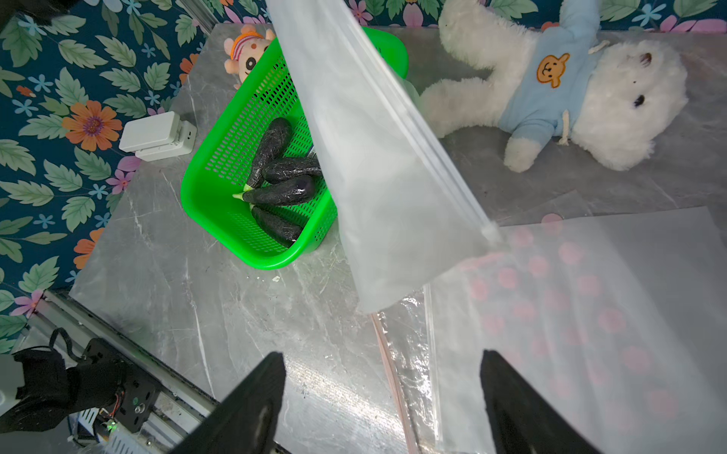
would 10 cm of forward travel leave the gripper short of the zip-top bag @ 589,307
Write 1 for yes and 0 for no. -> 1
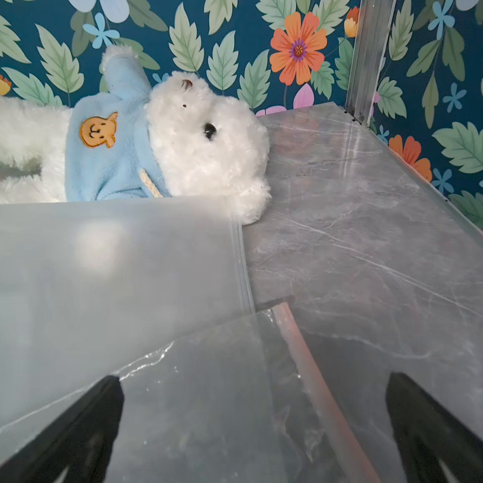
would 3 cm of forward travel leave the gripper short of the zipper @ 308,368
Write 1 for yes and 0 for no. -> 1
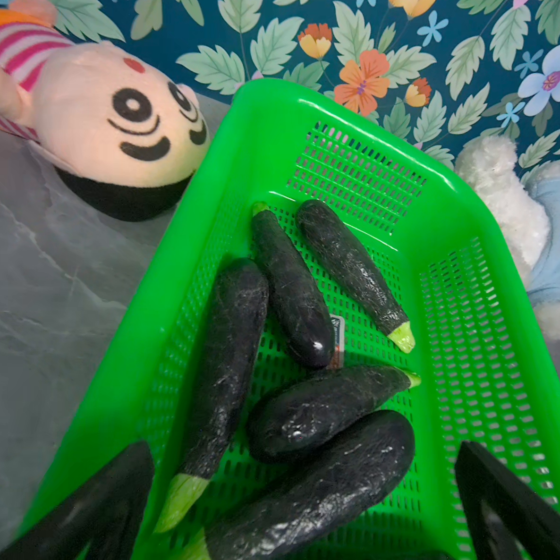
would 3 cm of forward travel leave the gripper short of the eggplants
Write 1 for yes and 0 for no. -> 1
